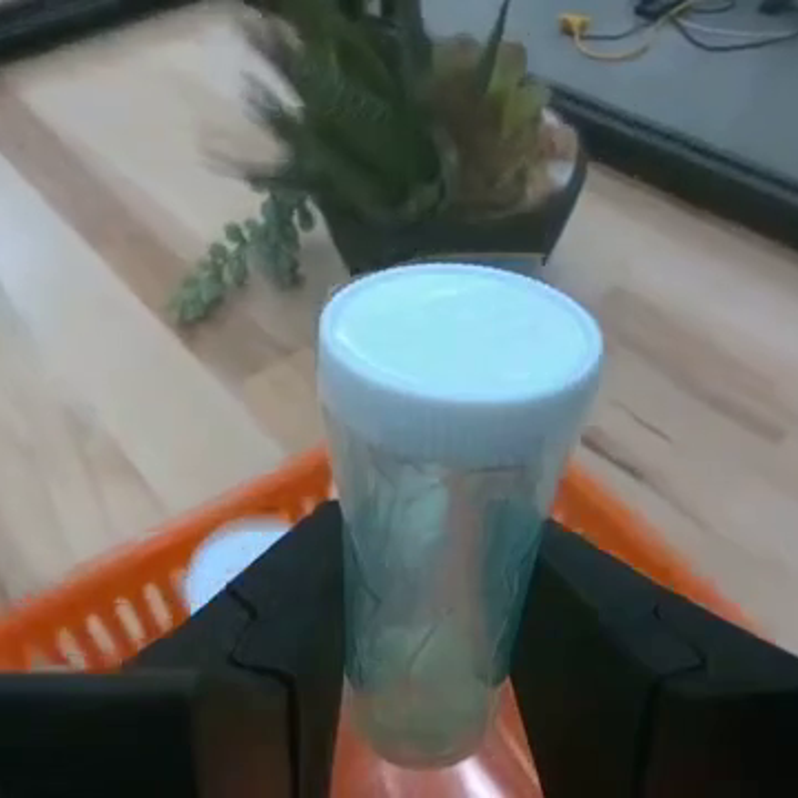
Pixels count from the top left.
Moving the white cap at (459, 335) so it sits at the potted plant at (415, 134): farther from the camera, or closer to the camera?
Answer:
farther
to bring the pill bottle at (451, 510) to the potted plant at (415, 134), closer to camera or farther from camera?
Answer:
farther
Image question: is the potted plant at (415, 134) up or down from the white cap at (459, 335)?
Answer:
up
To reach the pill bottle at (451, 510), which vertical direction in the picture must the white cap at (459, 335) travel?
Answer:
down
